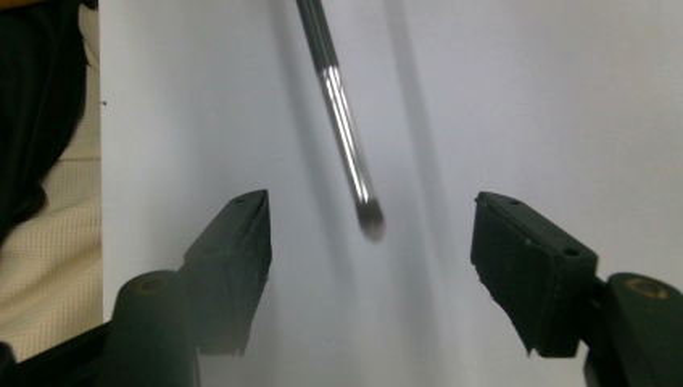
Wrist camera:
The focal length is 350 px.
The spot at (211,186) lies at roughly 161 millimeters from the camera.
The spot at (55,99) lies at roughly 230 millimeters from the camera.
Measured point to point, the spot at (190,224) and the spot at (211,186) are 20 millimeters apart.
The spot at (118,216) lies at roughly 162 millimeters from the camera.
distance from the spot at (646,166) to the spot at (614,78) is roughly 41 millimeters
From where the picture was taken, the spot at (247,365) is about 155 millimeters away.
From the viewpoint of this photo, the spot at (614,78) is 154 millimeters away.
